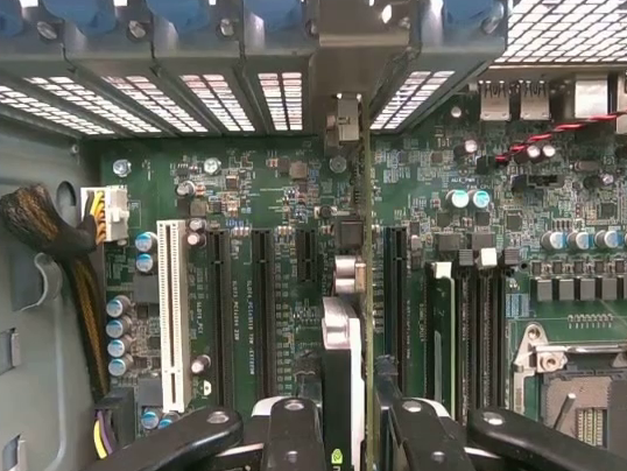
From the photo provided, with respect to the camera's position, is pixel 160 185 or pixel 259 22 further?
pixel 160 185

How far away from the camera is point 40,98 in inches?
5.43

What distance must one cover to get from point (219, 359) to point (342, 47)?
0.520 ft

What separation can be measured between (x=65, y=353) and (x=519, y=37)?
0.702 ft

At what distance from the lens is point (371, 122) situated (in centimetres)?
18.3

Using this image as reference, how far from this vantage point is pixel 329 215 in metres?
0.215

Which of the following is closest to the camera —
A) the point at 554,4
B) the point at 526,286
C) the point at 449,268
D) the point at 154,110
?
the point at 554,4

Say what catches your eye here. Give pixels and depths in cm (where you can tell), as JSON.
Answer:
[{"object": "gpu", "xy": [340, 342]}, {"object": "processor socket", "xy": [585, 393], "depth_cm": 21.9}]

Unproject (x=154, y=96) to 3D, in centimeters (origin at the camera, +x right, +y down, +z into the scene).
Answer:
(-4.8, -4.2, 13.9)

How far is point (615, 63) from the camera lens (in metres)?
0.179

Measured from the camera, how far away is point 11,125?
15.9 cm

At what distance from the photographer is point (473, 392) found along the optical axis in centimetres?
21.7

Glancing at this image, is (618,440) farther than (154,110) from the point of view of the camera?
Yes

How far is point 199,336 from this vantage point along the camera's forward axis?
216 mm

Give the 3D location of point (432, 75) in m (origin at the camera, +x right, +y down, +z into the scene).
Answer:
(0.032, -0.043, 0.123)

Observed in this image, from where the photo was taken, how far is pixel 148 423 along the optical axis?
8.32 inches

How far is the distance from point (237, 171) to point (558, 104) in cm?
14.8

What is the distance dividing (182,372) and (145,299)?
0.038m
